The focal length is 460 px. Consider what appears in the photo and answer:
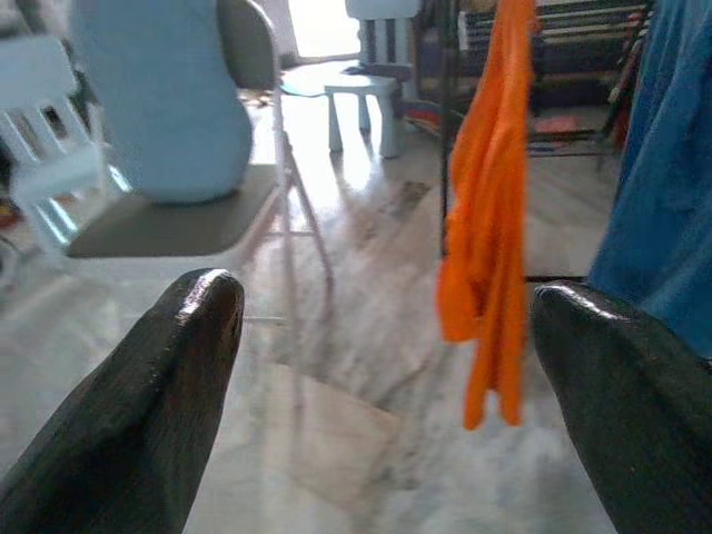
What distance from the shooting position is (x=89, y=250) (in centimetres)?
76.2

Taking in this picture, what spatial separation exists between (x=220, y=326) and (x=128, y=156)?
852 mm

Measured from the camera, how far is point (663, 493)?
0.06 meters

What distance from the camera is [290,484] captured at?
2.642 feet

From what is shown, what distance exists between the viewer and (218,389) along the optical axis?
85 millimetres

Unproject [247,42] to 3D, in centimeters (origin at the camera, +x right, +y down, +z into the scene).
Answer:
(-19.3, -39.2, 78.0)

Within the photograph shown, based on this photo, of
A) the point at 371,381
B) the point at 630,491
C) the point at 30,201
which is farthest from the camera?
the point at 30,201

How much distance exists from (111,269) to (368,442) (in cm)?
54.6

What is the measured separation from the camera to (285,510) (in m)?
0.78

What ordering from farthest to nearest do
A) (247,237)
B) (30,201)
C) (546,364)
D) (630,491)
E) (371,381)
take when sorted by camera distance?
(30,201) → (371,381) → (247,237) → (546,364) → (630,491)

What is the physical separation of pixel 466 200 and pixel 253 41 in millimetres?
507

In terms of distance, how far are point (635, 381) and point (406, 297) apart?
41.19 inches

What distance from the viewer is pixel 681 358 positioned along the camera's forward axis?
6.7 cm

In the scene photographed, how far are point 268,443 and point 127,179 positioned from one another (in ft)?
1.84

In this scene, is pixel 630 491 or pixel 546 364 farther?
pixel 546 364

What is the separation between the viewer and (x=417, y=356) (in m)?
0.97

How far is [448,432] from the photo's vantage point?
33.26 inches

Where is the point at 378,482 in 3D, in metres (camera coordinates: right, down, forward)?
(0.035, 0.377, 0.794)

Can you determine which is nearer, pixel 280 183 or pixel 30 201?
pixel 280 183

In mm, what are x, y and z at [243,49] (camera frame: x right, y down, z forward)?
(-201, -382, 782)

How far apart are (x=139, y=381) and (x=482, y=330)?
0.52 m

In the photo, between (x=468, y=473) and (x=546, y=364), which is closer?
(x=546, y=364)

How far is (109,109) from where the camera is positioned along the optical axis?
31.45 inches
